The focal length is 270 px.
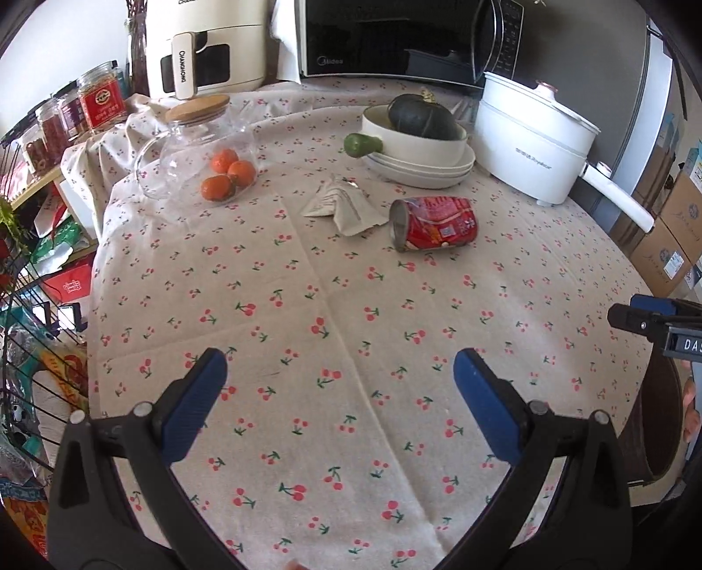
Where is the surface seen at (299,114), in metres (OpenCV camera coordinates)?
(-0.066, -0.267, 0.388)

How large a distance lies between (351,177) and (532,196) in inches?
11.74

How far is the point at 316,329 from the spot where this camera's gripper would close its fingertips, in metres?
0.080

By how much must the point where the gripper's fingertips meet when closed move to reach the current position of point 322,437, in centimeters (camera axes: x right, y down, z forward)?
(-1.1, 7.3, 2.6)

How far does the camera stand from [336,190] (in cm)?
27.7

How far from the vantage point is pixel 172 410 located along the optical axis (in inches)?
2.48

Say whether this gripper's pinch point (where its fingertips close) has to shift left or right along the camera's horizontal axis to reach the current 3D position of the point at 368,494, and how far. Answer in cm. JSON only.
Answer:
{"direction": "right", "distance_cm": 1.9}

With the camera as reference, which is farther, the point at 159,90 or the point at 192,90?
the point at 159,90

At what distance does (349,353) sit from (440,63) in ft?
1.639

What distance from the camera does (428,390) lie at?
7.03 inches

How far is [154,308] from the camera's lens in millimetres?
209

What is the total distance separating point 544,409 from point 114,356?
294mm

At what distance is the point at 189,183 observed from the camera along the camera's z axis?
0.332 metres

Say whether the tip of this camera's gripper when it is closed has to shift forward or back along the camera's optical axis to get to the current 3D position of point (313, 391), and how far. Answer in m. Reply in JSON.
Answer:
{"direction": "forward", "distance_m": 0.046}

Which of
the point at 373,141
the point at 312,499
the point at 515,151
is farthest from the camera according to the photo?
the point at 515,151

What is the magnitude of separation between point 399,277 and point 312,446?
16.2cm

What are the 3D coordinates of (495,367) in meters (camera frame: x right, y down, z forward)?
(0.129, 0.076, 0.187)

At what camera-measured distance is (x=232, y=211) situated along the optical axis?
29.8 cm

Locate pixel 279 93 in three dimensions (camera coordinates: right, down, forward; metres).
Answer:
(-0.097, -0.298, 0.362)

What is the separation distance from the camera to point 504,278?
0.240 metres

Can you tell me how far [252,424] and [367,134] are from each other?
33.7 cm

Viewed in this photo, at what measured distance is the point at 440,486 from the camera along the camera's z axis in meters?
0.131

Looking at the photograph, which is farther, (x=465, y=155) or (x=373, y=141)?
(x=465, y=155)

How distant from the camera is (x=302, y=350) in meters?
0.196

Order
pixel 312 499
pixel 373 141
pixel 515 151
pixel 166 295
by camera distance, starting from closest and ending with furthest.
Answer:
pixel 312 499
pixel 166 295
pixel 373 141
pixel 515 151

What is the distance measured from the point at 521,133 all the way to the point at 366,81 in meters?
0.276

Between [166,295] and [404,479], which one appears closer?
[404,479]
